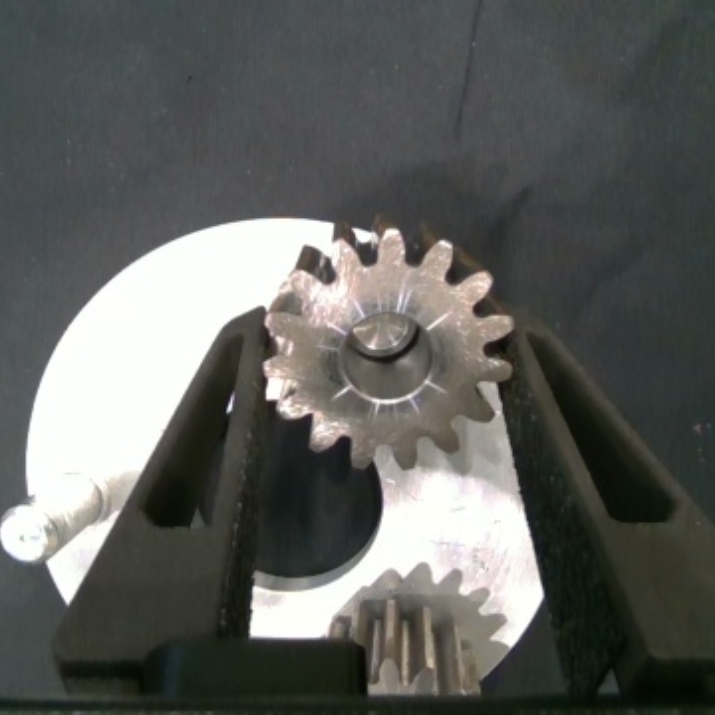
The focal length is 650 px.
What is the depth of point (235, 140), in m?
0.157
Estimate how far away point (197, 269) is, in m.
0.154
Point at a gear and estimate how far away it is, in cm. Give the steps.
Pixel: (382, 364)
Edges: (388, 229), (388, 443)
Apparent size = 443 - 229 = 214 px
Real size: about 3.6 cm
Depth = focal length * real size / apparent size = 650 * 3.6 / 214 = 10.9 cm
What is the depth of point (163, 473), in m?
0.084
